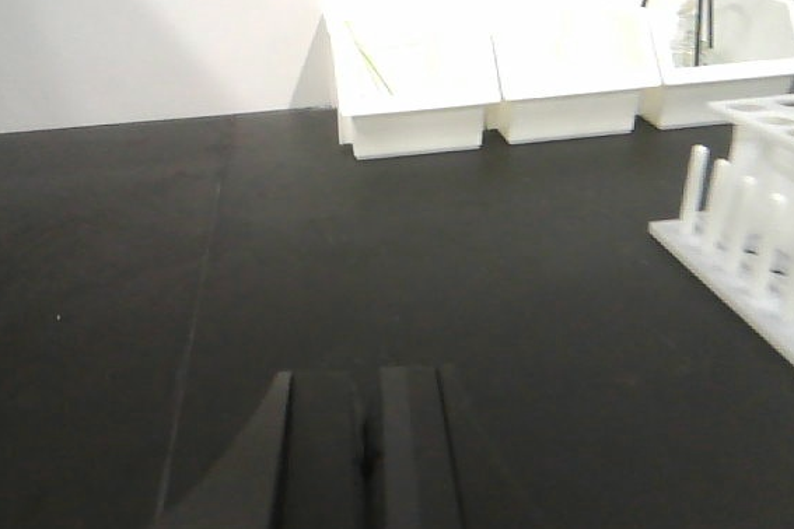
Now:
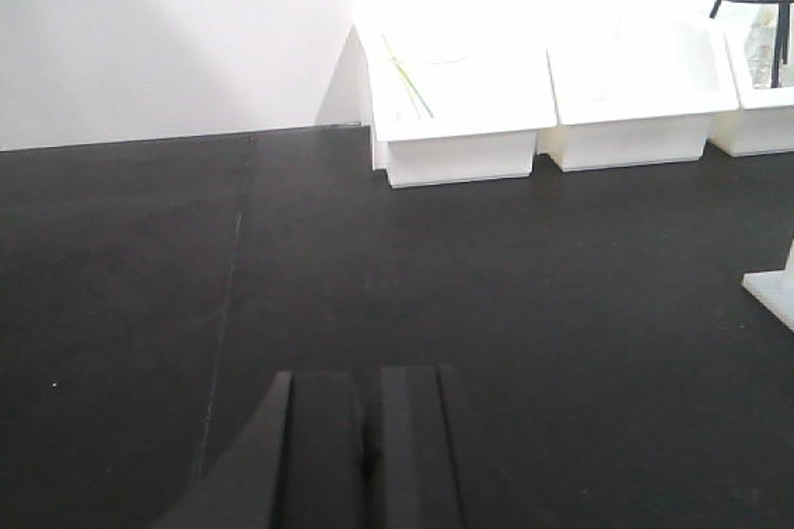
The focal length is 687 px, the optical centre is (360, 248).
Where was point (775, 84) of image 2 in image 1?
[695, 64]
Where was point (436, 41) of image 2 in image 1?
[395, 28]
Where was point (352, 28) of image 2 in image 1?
[321, 18]
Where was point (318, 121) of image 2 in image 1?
[292, 104]
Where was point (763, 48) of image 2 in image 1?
[689, 33]
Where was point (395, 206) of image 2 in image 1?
[359, 174]
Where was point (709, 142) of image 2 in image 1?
[639, 116]
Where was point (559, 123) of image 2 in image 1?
[503, 99]
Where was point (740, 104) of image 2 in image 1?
[662, 81]
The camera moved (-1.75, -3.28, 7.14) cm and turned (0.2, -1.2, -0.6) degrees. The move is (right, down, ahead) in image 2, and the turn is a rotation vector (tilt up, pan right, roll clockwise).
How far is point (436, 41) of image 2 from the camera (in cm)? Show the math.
Match in image 1: (395, 28)
Lens distortion: small
Corrected for the turn = (395, 28) rotated by (-0.2, 1.2, 0.6) degrees = (412, 31)
Shift in x = 412 - 436 = -24 px
Pixels from centre = 412 - 360 = 52 px
Depth = (focal length × move right - pixels from centre × move ahead) / shift = (687 × (-1.75) - 52 × 7.14) / (-24) = (-1202.25 - 371.28) / (-24) = -1573.53 / (-24) = 65.6 cm
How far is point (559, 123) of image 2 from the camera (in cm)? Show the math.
Match in image 1: (503, 99)
Lens distortion: small
Corrected for the turn = (503, 99) rotated by (-0.2, 1.2, 0.6) degrees = (520, 102)
Shift in x = 520 - 559 = -39 px
Pixels from centre = 520 - 360 = 160 px
Depth = (focal length × move right - pixels from centre × move ahead) / shift = (687 × (-1.75) - 160 × 7.14) / (-39) = (-1202.25 - 1142.4) / (-39) = -2344.65 / (-39) = 60.1 cm
